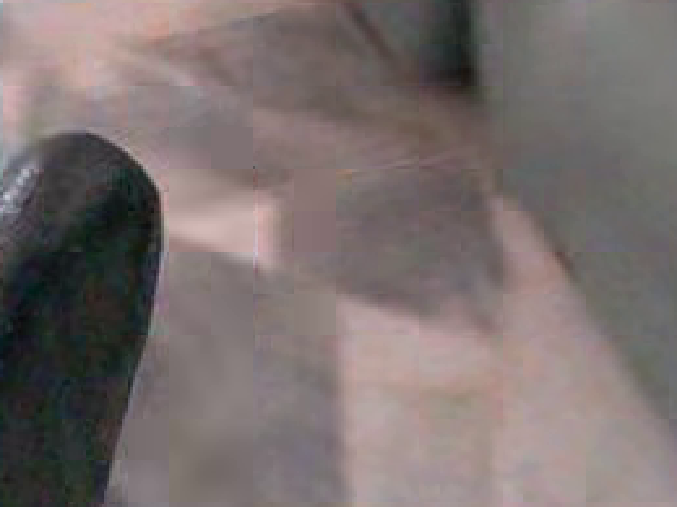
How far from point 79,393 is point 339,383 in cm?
90.7

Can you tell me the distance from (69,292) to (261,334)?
95.0 centimetres

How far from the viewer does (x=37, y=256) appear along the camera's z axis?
0.076 meters

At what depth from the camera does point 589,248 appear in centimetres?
80.5

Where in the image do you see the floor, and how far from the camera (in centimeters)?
(368, 287), 105.5 centimeters

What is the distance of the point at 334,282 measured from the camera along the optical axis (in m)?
1.061

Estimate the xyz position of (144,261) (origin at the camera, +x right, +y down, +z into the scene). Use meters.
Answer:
(-0.017, 0.000, 0.094)

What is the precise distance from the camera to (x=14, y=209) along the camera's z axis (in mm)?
81

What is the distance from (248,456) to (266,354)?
104 mm

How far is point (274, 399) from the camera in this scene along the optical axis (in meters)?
0.976

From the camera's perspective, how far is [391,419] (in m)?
0.953

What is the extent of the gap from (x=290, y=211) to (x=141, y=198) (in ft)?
3.427

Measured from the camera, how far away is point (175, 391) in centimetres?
98.7

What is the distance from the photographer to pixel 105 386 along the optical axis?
87 millimetres

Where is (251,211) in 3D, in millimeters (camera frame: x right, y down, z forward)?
(-91, -46, 1139)
